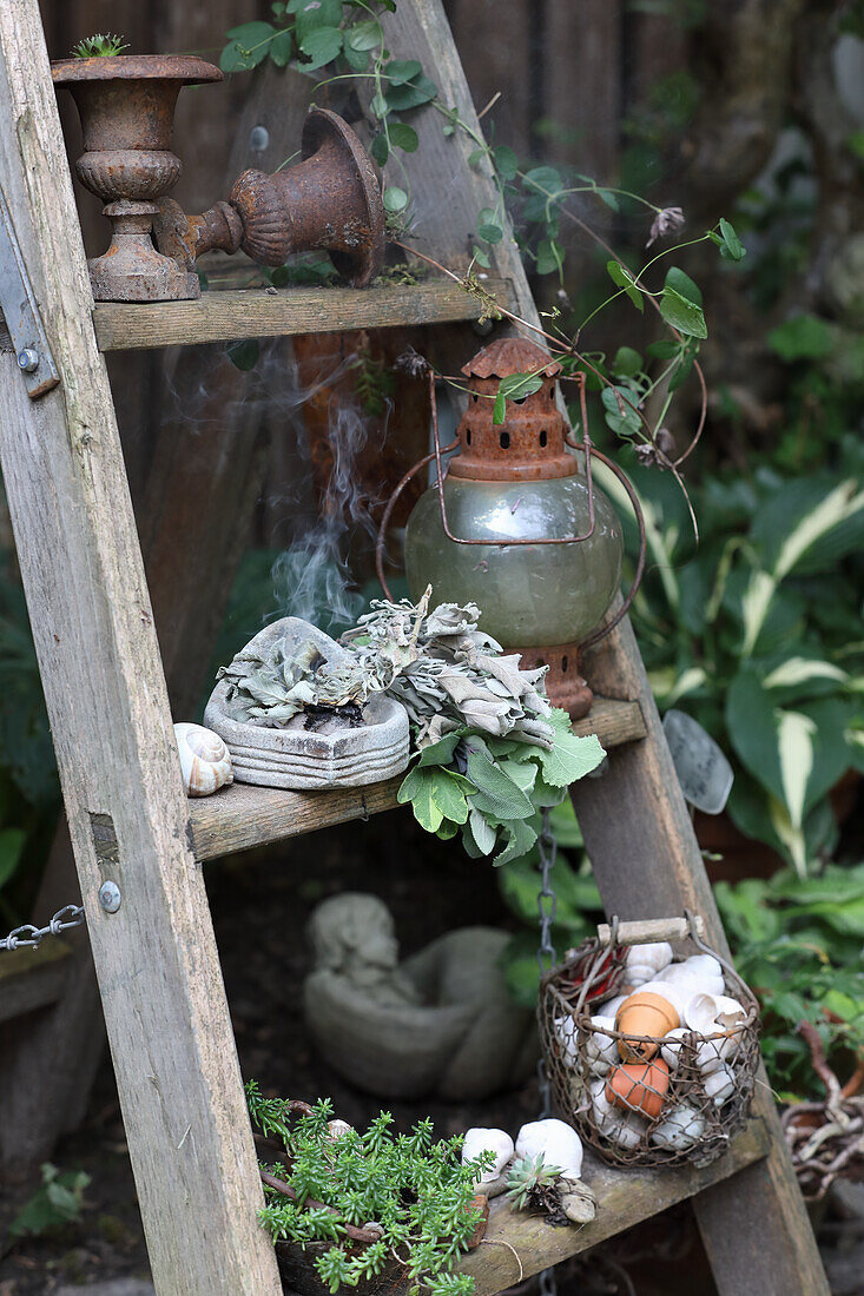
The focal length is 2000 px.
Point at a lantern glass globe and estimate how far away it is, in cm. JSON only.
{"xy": [516, 572], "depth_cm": 131.1}
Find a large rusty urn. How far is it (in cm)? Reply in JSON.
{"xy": [131, 164], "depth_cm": 118.6}
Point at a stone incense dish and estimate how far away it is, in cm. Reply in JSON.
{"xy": [302, 744], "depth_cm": 119.7}
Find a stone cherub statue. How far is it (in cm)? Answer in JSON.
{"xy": [413, 1006], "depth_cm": 200.2}
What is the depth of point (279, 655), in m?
1.27
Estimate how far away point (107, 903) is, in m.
1.18
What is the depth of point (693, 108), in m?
2.40
